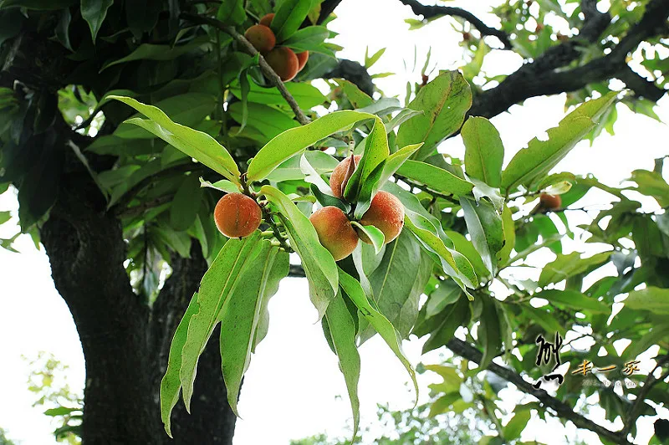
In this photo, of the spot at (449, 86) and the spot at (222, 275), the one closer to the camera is the spot at (222, 275).
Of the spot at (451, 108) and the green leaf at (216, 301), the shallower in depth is the green leaf at (216, 301).
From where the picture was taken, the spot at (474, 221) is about one hundred twenty-six centimetres away.
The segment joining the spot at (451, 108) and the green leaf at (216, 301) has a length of forty-three centimetres.
